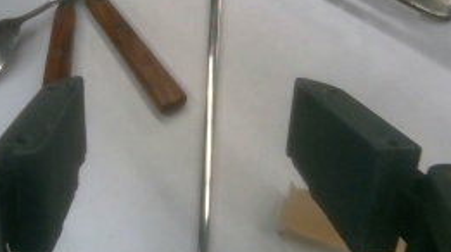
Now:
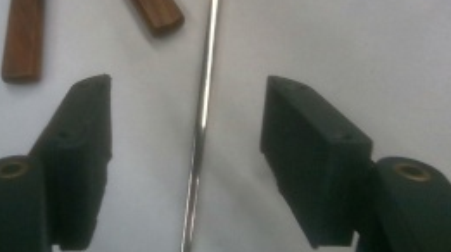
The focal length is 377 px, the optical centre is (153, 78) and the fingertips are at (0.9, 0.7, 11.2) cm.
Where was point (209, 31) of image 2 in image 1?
[208, 107]
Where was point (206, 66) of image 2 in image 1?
[207, 136]
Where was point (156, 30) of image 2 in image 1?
[163, 107]
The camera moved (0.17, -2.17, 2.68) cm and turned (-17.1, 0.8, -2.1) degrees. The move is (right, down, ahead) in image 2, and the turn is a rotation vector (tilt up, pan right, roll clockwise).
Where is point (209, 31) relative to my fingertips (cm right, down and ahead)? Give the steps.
In image 1: (208, 107)
Lens distortion: small
Corrected for the turn = (208, 107) rotated by (17.1, -0.8, 2.1) degrees = (205, -5)
Disparity in y = -5 - 31 = -36 px
Pixels from centre = -5 - 78 = -83 px
Depth = (focal length * move down - pixels from centre * move ahead) / disparity = (377 * (-2.17) - (-83) * 2.68) / (-36) = (-818.09 - (-222.44)) / (-36) = -595.65 / (-36) = 16.5 cm
Right of the camera = (x - centre x) * depth / focal length = (209 - 153) * 16.5 / 377 = 2.5 cm
Down from the camera = (y - centre y) * depth / focal length = (31 - 78) * 16.5 / 377 = -2.1 cm
From the fingertips = (right, down, depth) - fingertips = (2.5, -2.1, 16.5) - (0.9, 0.7, 11.2) = (1.6, -2.8, 5.3) cm
Would the fingertips close on that exact spot? no
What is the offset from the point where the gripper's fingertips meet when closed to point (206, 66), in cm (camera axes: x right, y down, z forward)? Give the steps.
In image 1: (207, 136)
Lens distortion: small
Corrected for the turn = (207, 136) rotated by (17.1, -0.8, 2.1) degrees = (201, 25)
Disparity in y = 25 - 66 = -41 px
Pixels from centre = 25 - 78 = -53 px
Depth = (focal length * move down - pixels from centre * move ahead) / disparity = (377 * (-2.17) - (-53) * 2.68) / (-41) = (-818.09 - (-142.04)) / (-41) = -676.05 / (-41) = 16.5 cm
Right of the camera = (x - centre x) * depth / focal length = (206 - 153) * 16.5 / 377 = 2.3 cm
Down from the camera = (y - centre y) * depth / focal length = (66 - 78) * 16.5 / 377 = -0.5 cm
From the fingertips = (right, down, depth) - fingertips = (2.3, -0.5, 16.5) - (0.9, 0.7, 11.2) = (1.4, -1.2, 5.3) cm
Would the fingertips close on that exact spot? no
